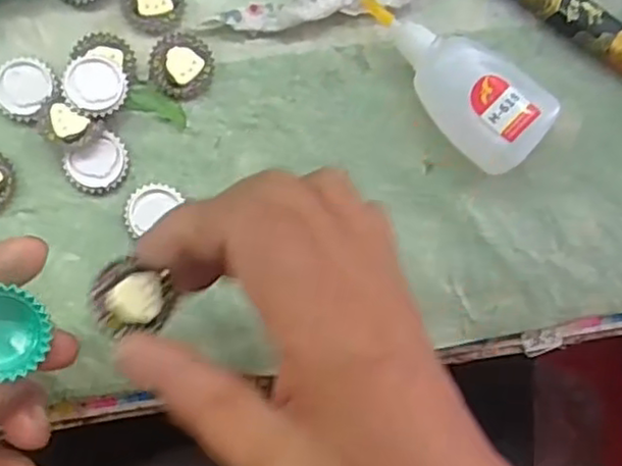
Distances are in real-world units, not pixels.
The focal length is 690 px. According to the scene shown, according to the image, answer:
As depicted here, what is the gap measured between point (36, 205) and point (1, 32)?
79mm

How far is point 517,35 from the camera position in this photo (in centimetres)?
34.5

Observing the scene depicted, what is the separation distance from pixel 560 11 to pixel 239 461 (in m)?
0.261

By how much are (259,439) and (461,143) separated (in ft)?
0.573

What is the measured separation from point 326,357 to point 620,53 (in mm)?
243

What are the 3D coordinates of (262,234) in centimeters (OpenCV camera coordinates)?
(-1.4, 0.0, 19.8)

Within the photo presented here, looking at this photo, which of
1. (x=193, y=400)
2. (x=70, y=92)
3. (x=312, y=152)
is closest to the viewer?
(x=193, y=400)

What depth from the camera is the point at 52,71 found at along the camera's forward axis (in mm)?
300

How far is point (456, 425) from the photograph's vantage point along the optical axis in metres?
0.222

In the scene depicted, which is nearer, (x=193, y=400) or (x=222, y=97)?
(x=193, y=400)

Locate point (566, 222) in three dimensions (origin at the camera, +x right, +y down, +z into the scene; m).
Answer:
(0.123, -0.005, 0.341)

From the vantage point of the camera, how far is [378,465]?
0.633 feet

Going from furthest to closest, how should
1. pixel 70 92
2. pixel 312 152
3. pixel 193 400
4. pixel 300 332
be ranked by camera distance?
1. pixel 312 152
2. pixel 70 92
3. pixel 193 400
4. pixel 300 332

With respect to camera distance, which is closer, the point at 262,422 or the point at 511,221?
the point at 262,422

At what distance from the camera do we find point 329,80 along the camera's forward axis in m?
0.326

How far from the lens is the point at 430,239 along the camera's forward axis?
1.080 ft

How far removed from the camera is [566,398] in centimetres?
112.8

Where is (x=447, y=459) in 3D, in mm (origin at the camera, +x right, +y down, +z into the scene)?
(41, 69, 209)

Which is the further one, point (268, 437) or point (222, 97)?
point (222, 97)

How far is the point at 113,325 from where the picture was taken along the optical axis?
8.74 inches

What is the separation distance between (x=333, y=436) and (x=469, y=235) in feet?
0.544

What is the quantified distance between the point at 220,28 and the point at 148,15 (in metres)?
0.033

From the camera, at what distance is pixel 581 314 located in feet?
1.116
